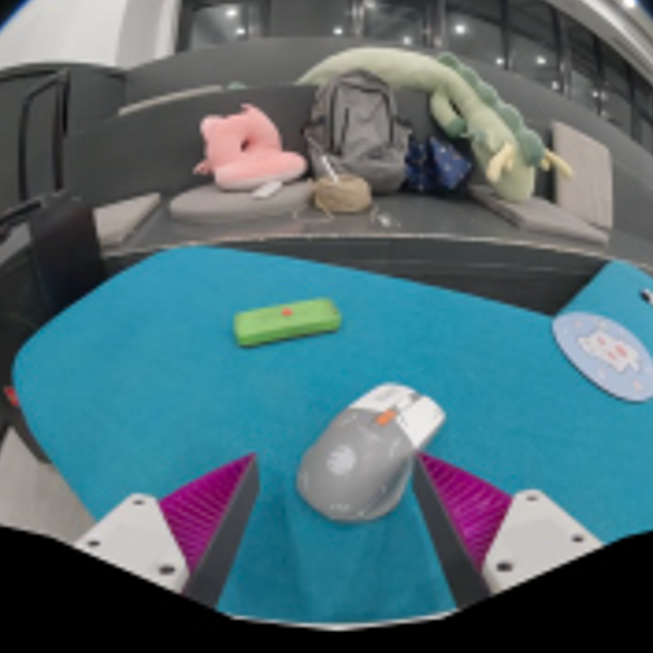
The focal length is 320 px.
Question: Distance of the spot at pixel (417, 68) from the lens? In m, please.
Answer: 0.851

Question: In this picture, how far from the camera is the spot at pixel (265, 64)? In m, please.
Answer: 1.191

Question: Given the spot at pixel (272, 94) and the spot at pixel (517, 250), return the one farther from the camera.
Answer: spot at pixel (272, 94)

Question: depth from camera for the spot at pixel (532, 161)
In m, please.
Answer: 0.768

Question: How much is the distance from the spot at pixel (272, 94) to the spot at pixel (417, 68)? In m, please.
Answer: 0.529

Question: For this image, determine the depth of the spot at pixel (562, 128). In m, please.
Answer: 0.926

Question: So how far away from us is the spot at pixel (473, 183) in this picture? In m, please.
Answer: 1.094

